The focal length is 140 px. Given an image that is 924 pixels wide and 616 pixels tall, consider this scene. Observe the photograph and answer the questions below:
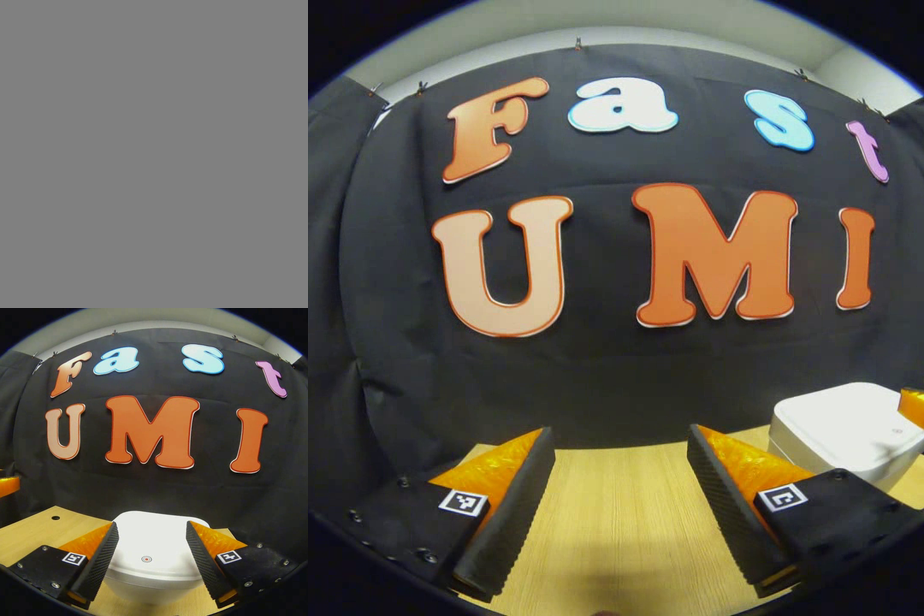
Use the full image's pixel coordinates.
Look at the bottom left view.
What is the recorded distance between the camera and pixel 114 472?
56.2 centimetres

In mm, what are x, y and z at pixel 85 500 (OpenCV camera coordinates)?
(-360, 233, 633)

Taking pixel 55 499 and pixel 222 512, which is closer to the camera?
pixel 222 512

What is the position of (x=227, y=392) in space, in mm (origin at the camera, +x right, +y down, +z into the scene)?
(289, -306, 413)

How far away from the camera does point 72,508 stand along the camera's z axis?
2.196 ft

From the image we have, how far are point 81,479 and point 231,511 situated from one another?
0.73 meters

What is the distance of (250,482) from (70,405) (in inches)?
36.36

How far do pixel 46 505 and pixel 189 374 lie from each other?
1.13 m

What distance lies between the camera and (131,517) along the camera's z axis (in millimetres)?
291

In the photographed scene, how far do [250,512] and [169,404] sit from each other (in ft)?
2.15

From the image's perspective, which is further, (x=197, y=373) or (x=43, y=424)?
(x=43, y=424)

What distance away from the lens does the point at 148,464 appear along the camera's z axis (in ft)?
1.73

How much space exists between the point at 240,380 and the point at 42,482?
1219mm

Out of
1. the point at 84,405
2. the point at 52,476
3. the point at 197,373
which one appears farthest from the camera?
the point at 52,476

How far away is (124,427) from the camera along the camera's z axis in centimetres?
50.6

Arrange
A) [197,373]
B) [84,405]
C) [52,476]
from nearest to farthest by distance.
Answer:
1. [197,373]
2. [84,405]
3. [52,476]

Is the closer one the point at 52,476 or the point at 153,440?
the point at 153,440

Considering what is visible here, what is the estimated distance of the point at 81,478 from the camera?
0.60 m

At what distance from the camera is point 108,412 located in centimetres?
50.4

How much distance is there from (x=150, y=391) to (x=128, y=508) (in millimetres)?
578

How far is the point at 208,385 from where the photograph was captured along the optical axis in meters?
0.42

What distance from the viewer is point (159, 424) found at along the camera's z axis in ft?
1.58

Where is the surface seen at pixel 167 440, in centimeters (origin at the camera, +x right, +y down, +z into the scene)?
(4.9, -8.7, 49.2)
